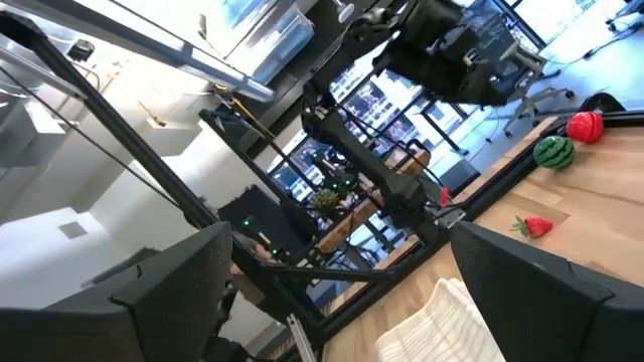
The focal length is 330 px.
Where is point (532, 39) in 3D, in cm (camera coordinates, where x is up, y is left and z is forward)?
(162.8, -247.9, 378.6)

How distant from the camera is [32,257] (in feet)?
10.838

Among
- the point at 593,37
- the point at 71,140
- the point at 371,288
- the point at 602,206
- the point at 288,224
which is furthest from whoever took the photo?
the point at 593,37

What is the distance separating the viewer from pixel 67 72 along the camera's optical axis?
736 mm

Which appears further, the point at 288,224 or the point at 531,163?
the point at 288,224

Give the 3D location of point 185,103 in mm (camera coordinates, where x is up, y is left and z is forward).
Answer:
(896, 1586, 3845)

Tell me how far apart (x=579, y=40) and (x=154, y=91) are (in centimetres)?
451.4

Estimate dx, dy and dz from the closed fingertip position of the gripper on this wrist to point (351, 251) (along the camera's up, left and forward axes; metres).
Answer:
(-0.391, -0.165, 1.738)

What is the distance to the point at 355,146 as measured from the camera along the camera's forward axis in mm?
723

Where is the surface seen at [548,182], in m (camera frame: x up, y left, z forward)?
(-0.006, -0.417, 0.593)

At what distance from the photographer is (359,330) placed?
0.699 metres

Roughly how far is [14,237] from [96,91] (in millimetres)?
3673

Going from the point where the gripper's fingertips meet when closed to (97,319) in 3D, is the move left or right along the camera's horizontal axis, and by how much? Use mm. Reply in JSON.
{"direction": "left", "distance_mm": 44}

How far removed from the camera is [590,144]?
0.588m

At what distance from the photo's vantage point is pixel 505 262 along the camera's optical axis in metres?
0.083

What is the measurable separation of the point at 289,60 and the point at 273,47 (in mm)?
436

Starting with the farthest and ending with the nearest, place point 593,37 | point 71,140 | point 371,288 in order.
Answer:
point 593,37
point 71,140
point 371,288

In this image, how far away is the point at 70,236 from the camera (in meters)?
3.774

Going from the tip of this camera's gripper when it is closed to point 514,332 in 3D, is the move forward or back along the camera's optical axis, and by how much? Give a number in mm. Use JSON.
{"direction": "back", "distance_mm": 29}

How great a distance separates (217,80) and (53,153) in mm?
1546

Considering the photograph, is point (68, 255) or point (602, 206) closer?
point (602, 206)

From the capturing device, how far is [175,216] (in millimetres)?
4131

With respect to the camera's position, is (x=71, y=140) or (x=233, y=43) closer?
(x=71, y=140)

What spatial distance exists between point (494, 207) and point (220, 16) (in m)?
3.581

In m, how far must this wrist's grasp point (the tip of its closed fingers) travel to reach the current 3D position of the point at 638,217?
0.464

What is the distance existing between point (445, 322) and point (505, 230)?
0.217 meters

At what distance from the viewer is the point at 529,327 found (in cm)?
7.5
